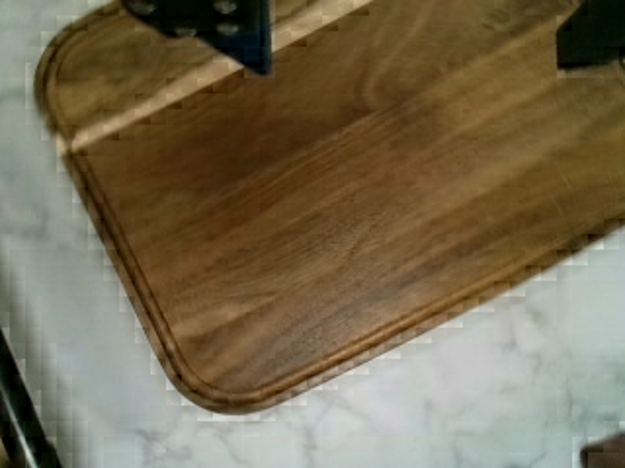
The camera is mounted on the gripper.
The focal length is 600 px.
the dark wooden tray located at [358, 242] z-depth:
0.415 m.
real distance the spot at [118, 61] to the spot at [356, 283]:
0.234 m.
distance camera to the spot at [338, 256]:
0.414 m.
